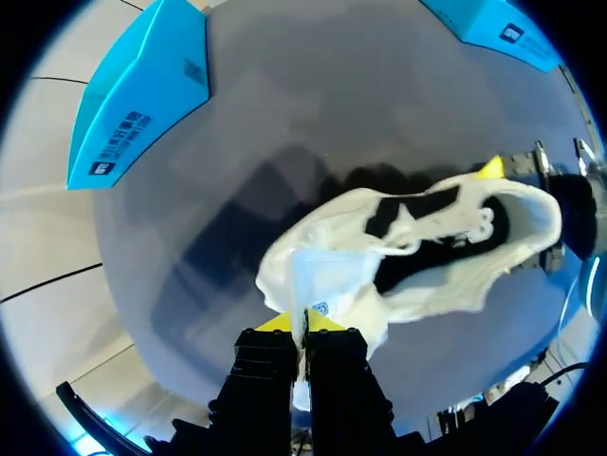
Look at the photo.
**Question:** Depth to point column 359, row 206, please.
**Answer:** 16.8 cm

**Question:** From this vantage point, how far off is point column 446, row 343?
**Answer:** 19.4 cm

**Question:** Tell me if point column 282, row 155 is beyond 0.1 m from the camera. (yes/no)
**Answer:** yes

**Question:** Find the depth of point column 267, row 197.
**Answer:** 22.5 cm

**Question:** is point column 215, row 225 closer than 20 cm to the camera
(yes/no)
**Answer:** no

